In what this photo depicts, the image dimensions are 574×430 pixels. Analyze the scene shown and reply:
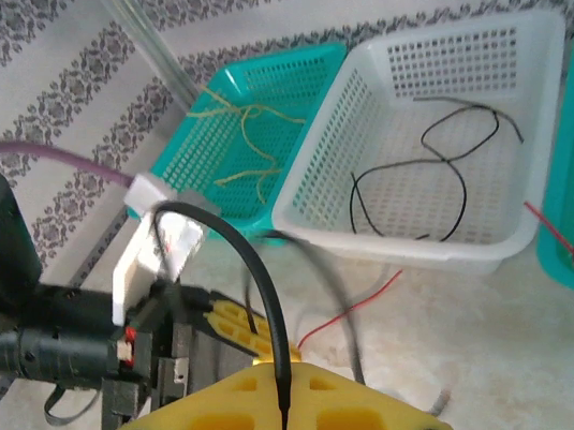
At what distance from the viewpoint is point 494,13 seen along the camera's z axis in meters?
0.571

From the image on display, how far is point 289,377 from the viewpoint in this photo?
0.081 meters

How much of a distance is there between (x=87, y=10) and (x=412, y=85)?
1.976ft

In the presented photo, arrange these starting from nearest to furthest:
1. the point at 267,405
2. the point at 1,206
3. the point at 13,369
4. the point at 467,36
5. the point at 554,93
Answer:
the point at 267,405 < the point at 1,206 < the point at 13,369 < the point at 554,93 < the point at 467,36

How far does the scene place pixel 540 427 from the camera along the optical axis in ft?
1.146

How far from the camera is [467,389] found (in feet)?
1.276

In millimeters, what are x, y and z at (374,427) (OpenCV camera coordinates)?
(14, 35, 68)

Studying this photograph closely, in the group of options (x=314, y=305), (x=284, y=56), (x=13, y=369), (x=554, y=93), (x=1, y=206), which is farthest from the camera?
(x=284, y=56)

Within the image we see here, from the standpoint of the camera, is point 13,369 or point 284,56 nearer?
point 13,369

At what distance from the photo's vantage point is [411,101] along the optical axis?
0.643m

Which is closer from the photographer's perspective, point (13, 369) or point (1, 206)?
point (1, 206)

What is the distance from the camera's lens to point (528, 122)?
1.613ft

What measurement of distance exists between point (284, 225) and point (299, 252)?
0.372ft

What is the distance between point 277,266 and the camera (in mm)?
574

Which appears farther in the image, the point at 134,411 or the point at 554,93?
the point at 554,93

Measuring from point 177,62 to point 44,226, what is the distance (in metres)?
0.438

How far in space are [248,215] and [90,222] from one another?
0.369 m

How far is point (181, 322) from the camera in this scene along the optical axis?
223 millimetres

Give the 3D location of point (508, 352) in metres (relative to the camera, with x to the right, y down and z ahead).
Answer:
(0.207, 0.129, 0.394)

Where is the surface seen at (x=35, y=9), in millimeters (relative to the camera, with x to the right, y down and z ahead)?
(-424, -348, 703)

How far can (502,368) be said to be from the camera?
38.8 centimetres

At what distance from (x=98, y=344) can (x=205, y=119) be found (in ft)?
1.852
